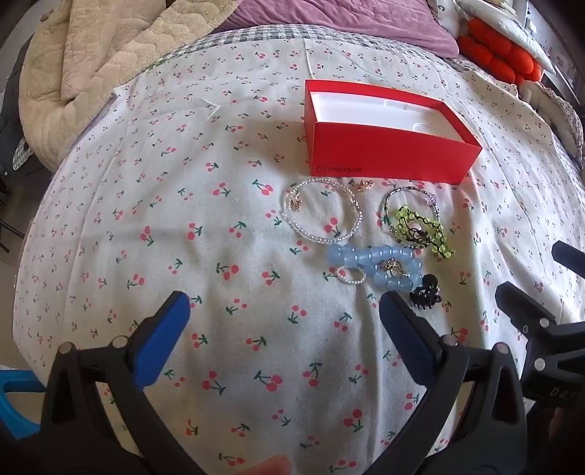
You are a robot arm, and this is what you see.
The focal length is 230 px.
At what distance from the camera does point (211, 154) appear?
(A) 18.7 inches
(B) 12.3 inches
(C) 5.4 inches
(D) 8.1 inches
D
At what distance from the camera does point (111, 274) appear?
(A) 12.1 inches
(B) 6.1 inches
B
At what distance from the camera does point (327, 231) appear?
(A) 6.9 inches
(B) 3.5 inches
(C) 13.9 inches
A
